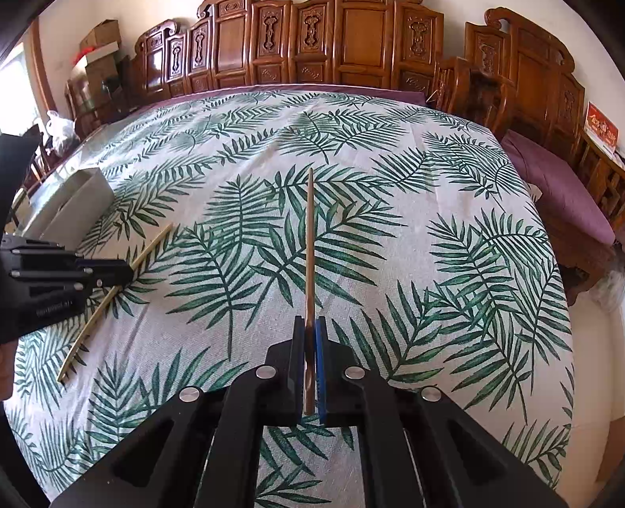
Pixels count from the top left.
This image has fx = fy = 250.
Prompt: How far is the darker brown chopstick seen at x=309, y=234 from me, looking through this camera, in meters? Tell me briefly.
Response: Around 0.17 m.

Prompt: Does the point at x=228, y=119 appear deeper in the image than the point at x=288, y=271? Return a boolean.
Response: true

Prompt: What's the camera depth reading for the point at x=383, y=398, in meters? Tell me briefly.
Response: Close to 0.06 m.

Prompt: distance from camera to the point at x=139, y=418, in meters? Tell me briefly.
Response: Around 0.10 m.

Prompt: Is the point at x=114, y=310 less than 0.35 m out from the lens? Return a boolean.
Response: true

Prompt: The point at x=252, y=195 and the point at x=460, y=317: which is further from the camera? Answer in a sentence.
Response: The point at x=252, y=195 sits farther back.

